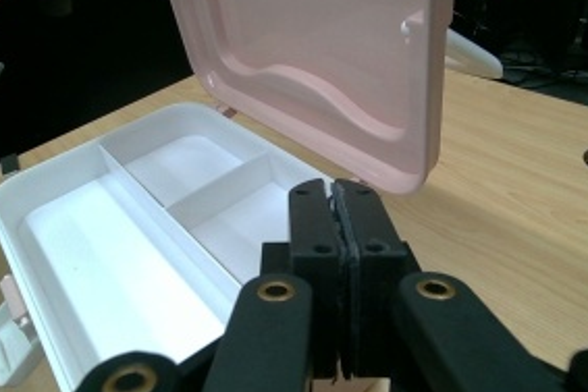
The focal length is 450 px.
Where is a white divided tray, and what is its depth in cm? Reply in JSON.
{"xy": [136, 222], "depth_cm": 28.5}
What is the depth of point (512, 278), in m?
0.34
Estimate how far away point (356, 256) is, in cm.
8.0
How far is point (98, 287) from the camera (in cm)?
24.7
